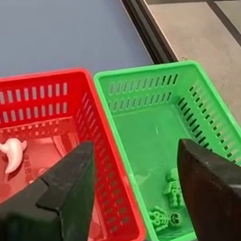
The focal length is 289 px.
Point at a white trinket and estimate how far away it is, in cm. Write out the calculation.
Pixel: (11, 155)
Edge pixels: (10, 139), (18, 166)
Span in the image = sqrt((18 - 10)^2 + (166 - 139)^2) = 28 px
Real span ≈ 2.5 cm
Depth = focal length * real span / span in the image = 289 * 2.5 / 28 = 25.8 cm
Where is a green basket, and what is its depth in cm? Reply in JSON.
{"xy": [197, 91], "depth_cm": 29.2}
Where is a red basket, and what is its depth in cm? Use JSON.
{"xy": [47, 101], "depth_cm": 27.0}
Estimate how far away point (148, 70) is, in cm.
27.6
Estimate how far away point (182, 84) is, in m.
0.305
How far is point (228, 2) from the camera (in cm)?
205.2
